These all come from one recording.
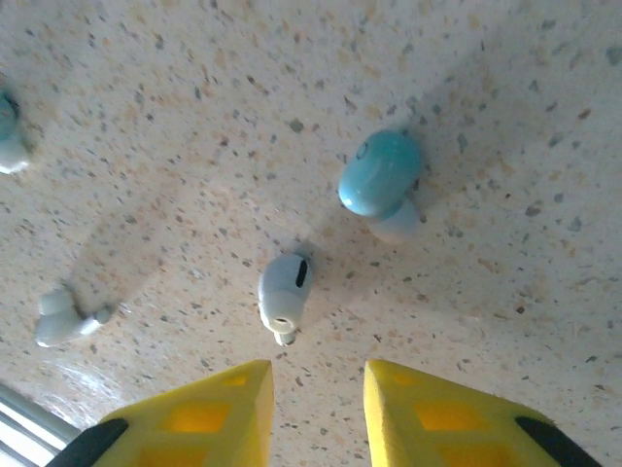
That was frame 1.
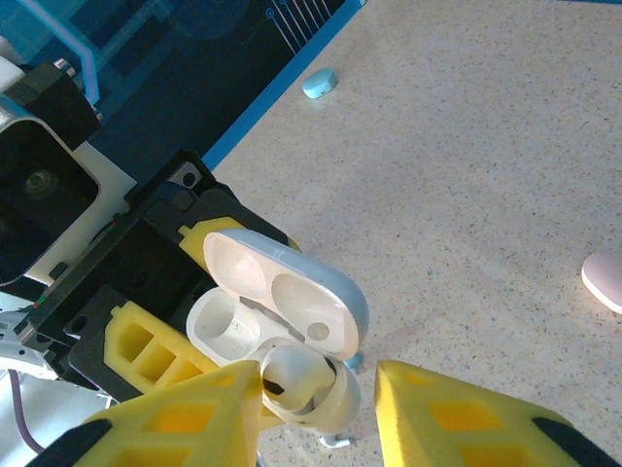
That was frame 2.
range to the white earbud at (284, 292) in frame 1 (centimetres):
10.9
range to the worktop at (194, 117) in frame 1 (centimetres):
11.0
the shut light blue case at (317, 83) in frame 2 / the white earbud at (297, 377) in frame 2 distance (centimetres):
63.8
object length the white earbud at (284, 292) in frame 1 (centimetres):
2.3
